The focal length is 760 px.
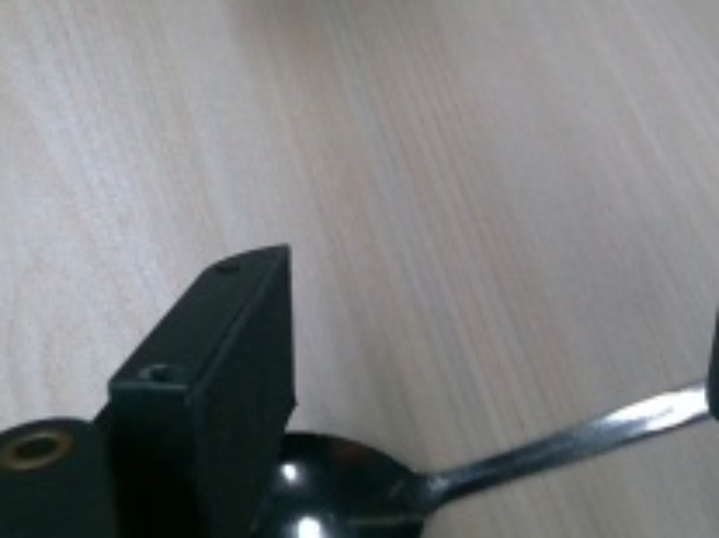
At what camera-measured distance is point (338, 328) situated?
151 millimetres

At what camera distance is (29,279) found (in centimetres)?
15.3

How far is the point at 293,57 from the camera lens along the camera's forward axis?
0.540ft

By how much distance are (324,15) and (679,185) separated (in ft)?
0.284

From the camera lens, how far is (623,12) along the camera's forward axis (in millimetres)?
168

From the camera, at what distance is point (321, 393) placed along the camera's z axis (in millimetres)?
148

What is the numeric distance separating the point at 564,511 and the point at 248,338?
0.086 meters

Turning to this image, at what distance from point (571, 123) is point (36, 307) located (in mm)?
116

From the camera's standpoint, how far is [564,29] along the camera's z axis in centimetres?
16.7

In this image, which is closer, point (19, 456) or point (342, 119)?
point (19, 456)

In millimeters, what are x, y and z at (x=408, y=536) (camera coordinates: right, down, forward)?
(9, 49, 139)

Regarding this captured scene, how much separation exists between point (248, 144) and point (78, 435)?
0.097 m

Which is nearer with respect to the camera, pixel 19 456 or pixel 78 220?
pixel 19 456

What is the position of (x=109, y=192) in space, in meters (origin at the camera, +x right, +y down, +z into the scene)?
(-0.050, -0.016, 0.157)

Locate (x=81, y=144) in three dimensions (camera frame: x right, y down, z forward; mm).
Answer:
(-56, -26, 160)

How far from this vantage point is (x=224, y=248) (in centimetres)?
15.5

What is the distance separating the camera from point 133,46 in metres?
0.165

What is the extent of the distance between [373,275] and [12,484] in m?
0.094

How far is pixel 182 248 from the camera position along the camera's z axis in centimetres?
15.4

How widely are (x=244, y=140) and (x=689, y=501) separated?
0.115 m

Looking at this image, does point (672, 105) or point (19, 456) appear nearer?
point (19, 456)
